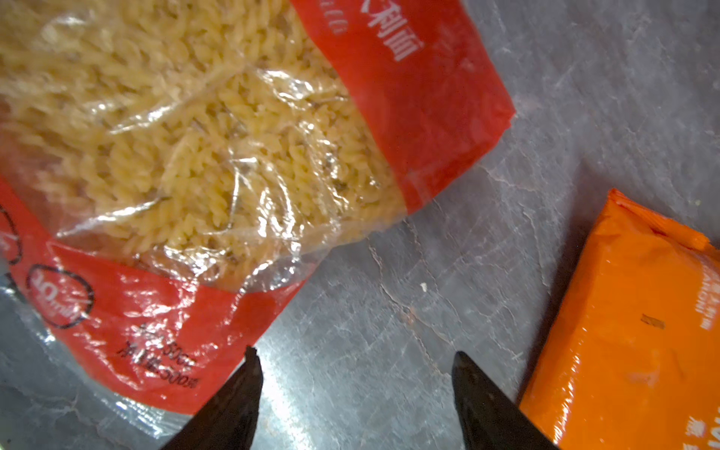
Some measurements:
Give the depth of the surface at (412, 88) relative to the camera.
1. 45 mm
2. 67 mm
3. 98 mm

3. 98 mm

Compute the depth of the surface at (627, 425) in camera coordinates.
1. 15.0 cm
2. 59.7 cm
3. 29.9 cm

1. 15.0 cm

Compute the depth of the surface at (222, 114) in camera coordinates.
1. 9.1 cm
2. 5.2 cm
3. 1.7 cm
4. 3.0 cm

1. 9.1 cm

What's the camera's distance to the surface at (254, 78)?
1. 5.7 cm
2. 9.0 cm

2. 9.0 cm

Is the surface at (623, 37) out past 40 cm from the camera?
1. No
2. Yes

1. No

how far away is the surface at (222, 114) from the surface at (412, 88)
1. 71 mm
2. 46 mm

1. 71 mm

